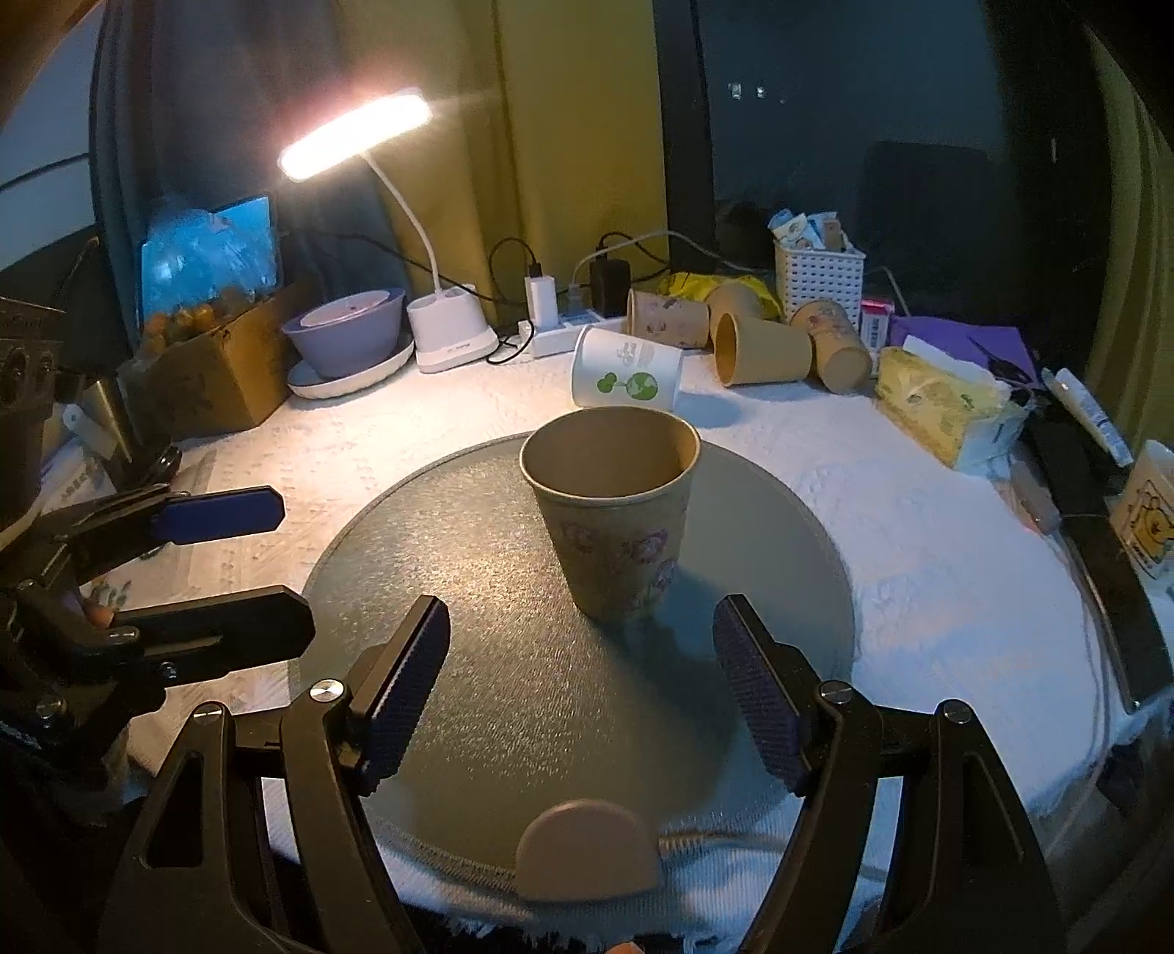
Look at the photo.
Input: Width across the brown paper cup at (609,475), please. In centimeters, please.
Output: 6.1 cm.
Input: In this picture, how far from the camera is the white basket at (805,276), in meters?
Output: 0.429 m.
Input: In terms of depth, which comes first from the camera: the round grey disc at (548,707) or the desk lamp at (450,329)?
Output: The round grey disc.
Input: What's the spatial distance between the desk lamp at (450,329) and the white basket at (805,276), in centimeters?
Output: 43.1 cm.
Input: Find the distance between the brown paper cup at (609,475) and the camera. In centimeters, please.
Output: 22.0 cm.
